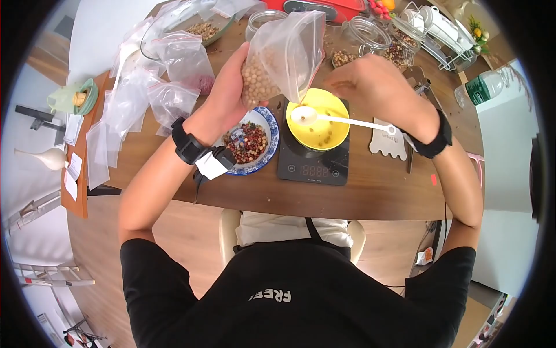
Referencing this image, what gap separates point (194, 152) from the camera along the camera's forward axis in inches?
8.78

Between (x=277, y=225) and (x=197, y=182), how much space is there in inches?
10.68

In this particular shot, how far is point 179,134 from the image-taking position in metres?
0.213

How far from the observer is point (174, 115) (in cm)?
28.6

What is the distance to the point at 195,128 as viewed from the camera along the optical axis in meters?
0.213

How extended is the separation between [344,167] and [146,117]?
1.565ft

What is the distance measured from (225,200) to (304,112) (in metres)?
0.241

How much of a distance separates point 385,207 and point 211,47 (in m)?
0.595

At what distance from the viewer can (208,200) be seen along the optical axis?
0.364m

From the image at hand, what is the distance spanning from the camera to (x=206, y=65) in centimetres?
28.5

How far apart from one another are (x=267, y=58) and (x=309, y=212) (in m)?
0.291

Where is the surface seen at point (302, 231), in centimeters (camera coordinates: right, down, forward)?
(8.2, 14.1, 45.2)

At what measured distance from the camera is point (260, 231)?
464 mm

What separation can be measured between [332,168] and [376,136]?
148mm

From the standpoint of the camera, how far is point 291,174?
34.3cm

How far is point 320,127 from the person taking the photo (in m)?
0.339

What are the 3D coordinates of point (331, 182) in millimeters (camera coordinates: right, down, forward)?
(122, 10, 345)

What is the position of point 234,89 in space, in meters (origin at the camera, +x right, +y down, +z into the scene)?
(-0.048, -0.116, 0.208)
